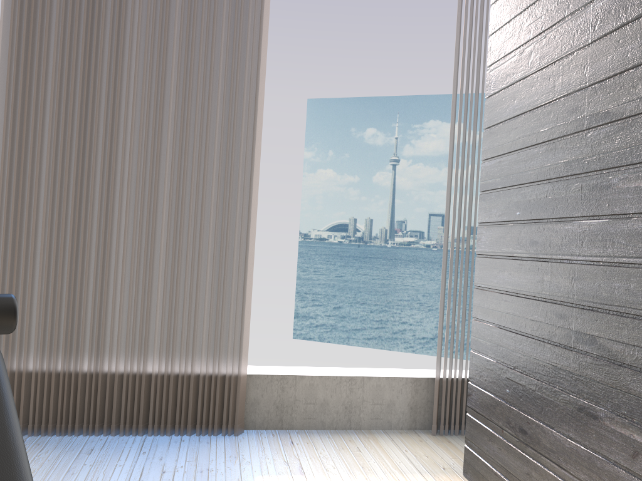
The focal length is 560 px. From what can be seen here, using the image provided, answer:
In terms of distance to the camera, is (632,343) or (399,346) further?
(399,346)

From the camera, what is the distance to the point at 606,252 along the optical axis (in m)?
1.48

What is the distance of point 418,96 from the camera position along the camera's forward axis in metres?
31.7

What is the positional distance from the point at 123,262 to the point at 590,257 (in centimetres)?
184

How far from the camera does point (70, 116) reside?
2.39 meters

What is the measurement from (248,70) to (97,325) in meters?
1.32

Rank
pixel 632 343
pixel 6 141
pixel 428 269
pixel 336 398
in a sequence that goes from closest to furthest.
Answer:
1. pixel 632 343
2. pixel 6 141
3. pixel 336 398
4. pixel 428 269

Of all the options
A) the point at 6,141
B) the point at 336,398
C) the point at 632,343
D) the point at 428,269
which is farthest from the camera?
the point at 428,269

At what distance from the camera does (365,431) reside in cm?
269

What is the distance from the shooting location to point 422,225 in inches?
1238

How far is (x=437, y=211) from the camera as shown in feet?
102

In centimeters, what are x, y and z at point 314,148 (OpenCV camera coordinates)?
(-40, -558, 3376)

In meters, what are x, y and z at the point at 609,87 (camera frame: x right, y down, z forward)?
(0.79, -0.42, 1.51)

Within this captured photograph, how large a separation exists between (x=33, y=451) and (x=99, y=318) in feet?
1.87

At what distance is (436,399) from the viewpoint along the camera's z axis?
2691 mm

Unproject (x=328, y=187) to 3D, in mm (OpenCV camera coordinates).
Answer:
(470, -3180, 33377)

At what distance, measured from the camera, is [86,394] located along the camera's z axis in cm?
240

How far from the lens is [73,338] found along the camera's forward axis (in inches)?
94.7

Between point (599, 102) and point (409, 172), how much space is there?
30725mm

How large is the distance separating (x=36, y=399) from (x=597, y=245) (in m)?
2.24

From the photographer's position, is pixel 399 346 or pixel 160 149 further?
pixel 399 346

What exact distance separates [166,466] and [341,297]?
102ft

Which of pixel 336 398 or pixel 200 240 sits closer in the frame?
pixel 200 240
